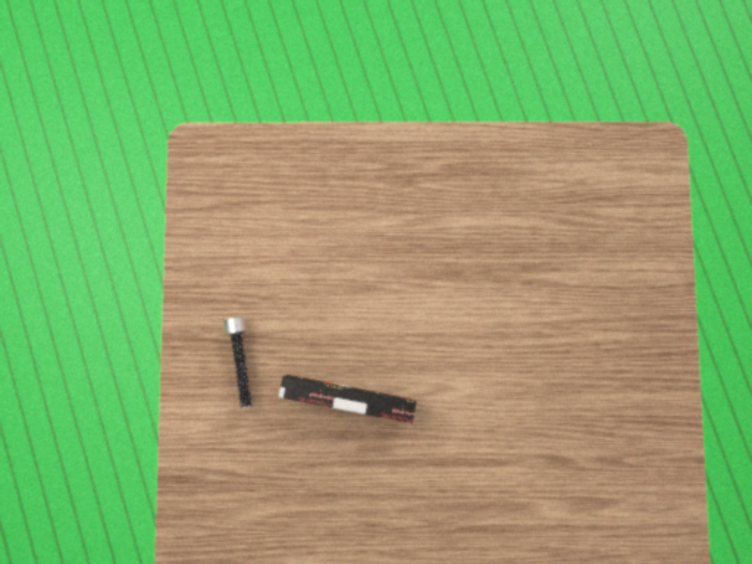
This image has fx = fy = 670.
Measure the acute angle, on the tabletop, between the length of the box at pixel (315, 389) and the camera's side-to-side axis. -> 11°
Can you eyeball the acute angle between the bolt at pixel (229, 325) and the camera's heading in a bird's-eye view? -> 11°
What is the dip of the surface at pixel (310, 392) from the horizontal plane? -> 0°
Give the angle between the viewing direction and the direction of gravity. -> 6°
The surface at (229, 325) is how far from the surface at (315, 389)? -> 8 cm
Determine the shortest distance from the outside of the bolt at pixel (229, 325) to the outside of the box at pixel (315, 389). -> 2 cm
